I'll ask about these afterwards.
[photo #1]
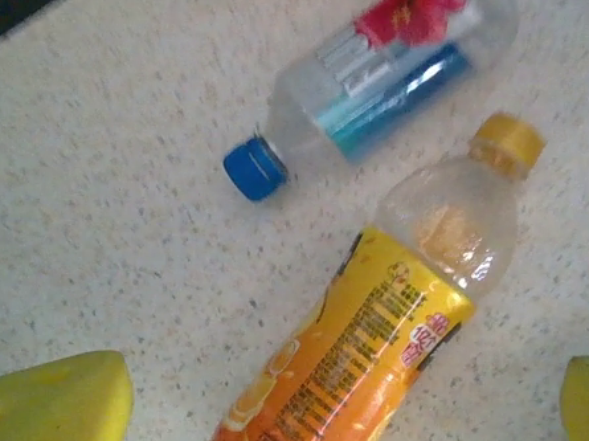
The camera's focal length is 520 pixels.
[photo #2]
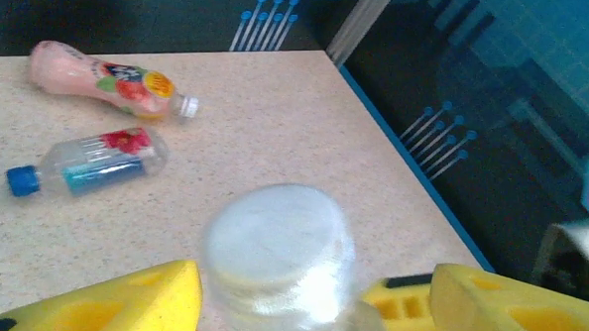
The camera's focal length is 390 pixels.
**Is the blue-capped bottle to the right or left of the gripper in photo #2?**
left

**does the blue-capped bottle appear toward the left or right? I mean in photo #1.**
right

